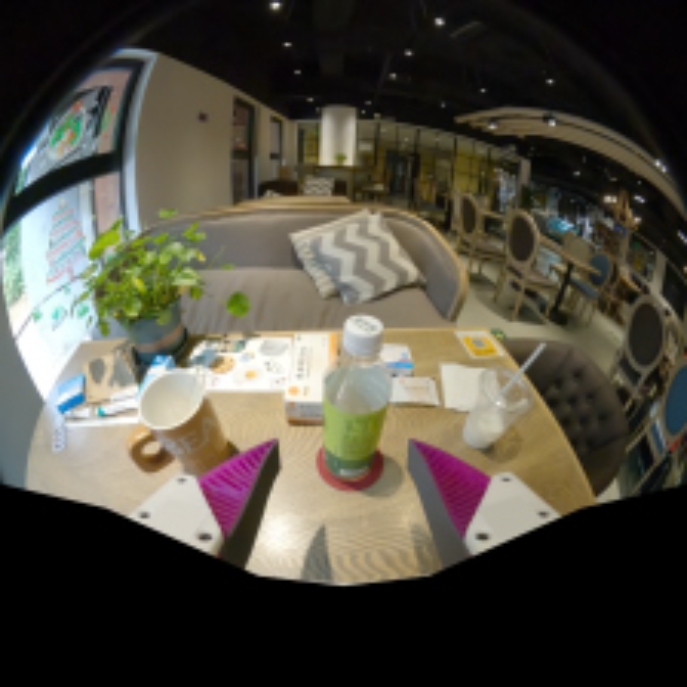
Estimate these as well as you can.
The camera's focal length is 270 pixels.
Depth estimate for the round red coaster at (x=348, y=486), please. Tell me briefly.
Answer:
Around 30.9cm.
Measured from the camera, is the spot at (x=308, y=170) farther than the wooden table at (x=332, y=522)? Yes or no?
Answer:
Yes
Estimate the real-world distance between the potted plant at (x=136, y=283) and the white cup at (x=486, y=427). Tell me briefly.
Answer:
About 57.9cm.
Determine whether the zigzag cushion at (x=357, y=259) is positioned farther from the camera than the potted plant at (x=136, y=283). Yes or no?
Answer:
Yes
